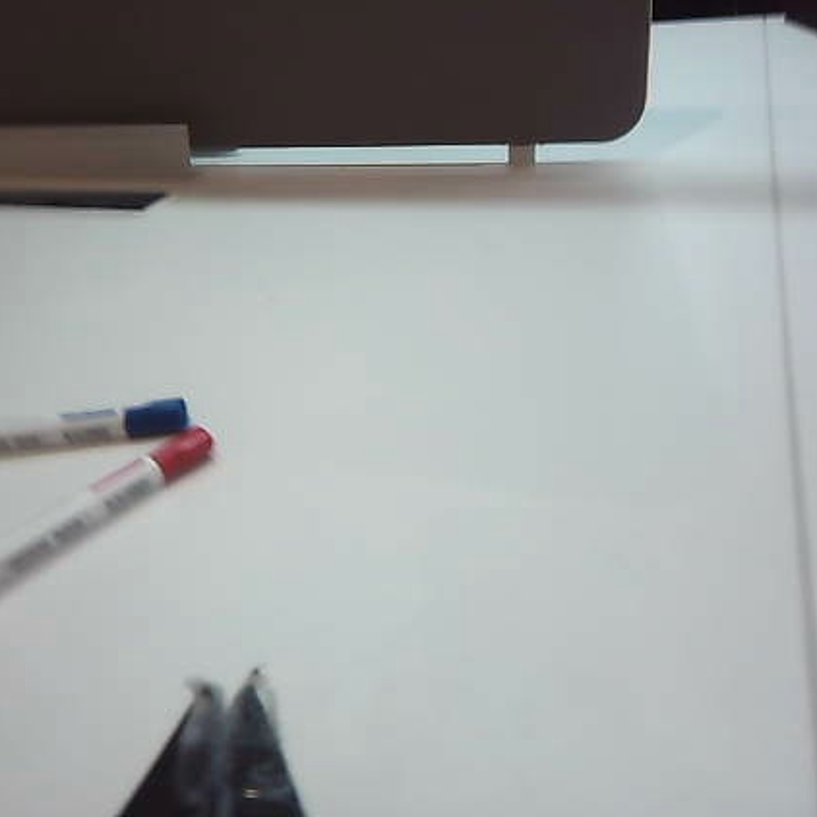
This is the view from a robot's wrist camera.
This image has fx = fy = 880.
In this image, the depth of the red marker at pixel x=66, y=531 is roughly 38.1cm.
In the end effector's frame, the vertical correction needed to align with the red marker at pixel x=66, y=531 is 18.5cm down.
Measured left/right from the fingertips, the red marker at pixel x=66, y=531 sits 10.3cm left.
